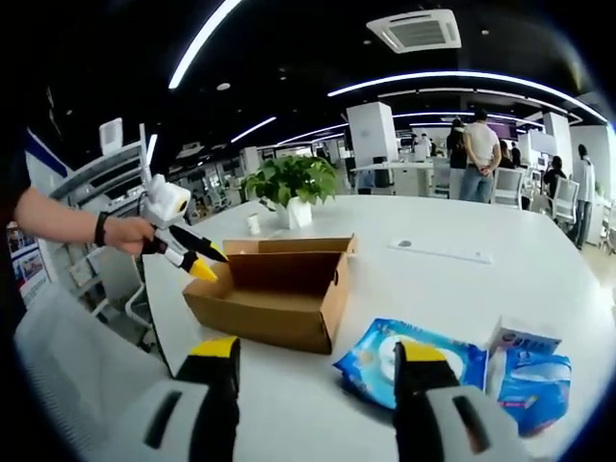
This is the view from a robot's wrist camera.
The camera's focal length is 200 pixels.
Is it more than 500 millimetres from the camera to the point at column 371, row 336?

no

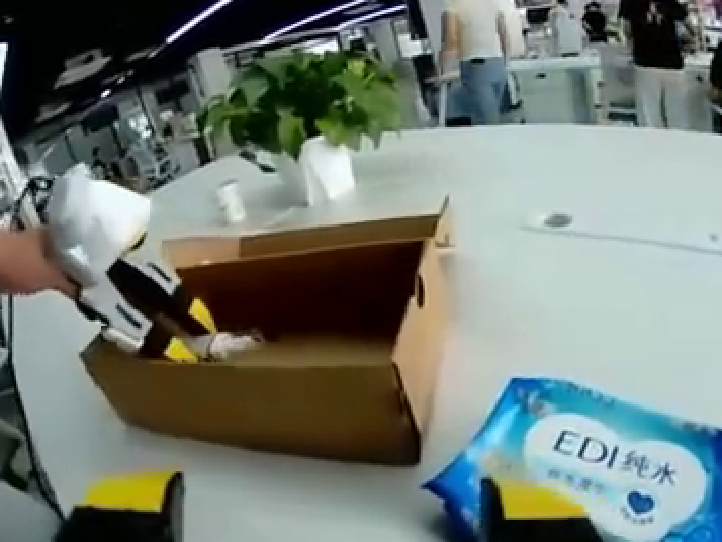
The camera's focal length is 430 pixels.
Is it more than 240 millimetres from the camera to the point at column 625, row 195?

yes

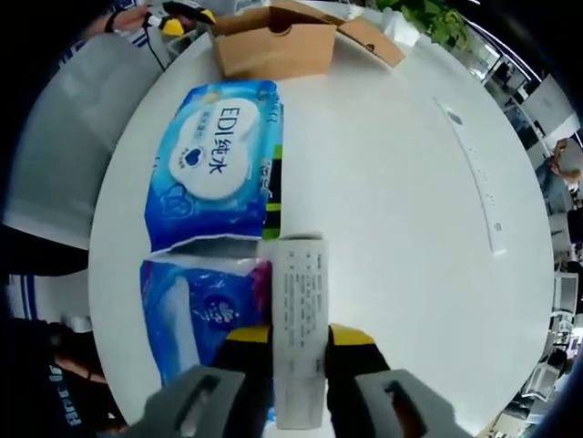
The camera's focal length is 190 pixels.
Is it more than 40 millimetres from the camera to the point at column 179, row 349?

yes

